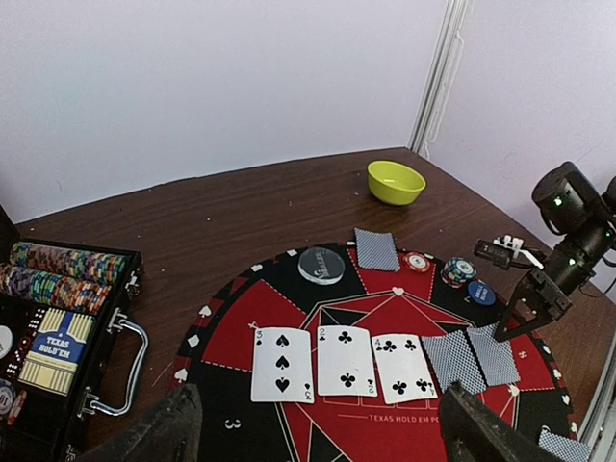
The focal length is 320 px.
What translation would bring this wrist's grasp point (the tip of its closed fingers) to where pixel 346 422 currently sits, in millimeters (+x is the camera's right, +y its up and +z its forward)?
(27, -119, 180)

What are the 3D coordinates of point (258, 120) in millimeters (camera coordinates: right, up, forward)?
(-112, 230, 586)

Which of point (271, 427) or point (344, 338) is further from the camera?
point (344, 338)

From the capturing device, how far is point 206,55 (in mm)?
453

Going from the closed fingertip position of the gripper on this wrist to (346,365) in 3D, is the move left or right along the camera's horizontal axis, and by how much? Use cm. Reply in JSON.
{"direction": "right", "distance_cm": 3.0}

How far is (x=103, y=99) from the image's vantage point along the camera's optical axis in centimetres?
39.5

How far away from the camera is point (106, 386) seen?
251 millimetres

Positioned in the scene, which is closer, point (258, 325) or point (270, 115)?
point (258, 325)

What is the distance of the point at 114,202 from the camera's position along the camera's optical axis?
0.47m

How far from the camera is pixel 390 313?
1.280 feet

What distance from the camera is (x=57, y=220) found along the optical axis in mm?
412

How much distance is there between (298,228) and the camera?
1.632ft

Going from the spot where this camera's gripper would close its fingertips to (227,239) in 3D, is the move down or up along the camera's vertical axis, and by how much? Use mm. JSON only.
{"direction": "up", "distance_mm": 55}

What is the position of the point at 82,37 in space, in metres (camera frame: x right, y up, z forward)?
(-0.338, 0.294, 0.318)

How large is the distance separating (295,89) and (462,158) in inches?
19.36

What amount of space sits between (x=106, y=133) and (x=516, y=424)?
0.70 meters

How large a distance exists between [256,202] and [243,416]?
13.94 inches

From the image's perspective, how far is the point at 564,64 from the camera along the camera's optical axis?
0.49 metres

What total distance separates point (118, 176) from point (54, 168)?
0.389 ft

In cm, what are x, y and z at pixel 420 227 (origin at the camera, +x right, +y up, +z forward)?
(18.3, 2.4, 55.8)

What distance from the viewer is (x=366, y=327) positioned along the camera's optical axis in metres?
0.37

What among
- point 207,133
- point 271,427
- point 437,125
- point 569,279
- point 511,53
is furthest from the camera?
point 437,125

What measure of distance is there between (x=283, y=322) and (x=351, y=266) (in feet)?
0.45

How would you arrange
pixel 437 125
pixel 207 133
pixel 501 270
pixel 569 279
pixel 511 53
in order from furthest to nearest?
pixel 437 125, pixel 511 53, pixel 207 133, pixel 501 270, pixel 569 279

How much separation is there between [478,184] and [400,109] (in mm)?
286

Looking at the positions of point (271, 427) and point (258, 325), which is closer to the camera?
point (271, 427)

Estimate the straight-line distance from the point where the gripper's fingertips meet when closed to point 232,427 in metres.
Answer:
0.21
